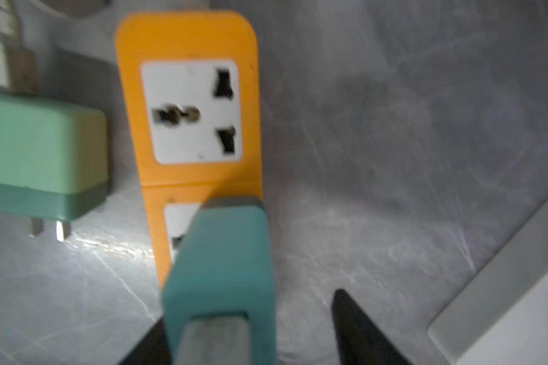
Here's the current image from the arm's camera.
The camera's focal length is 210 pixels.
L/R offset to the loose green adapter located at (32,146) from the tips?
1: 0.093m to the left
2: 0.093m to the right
1
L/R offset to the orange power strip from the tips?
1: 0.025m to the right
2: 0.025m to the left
2
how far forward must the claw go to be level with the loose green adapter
0.019m
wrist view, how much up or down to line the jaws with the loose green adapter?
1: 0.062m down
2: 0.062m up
2
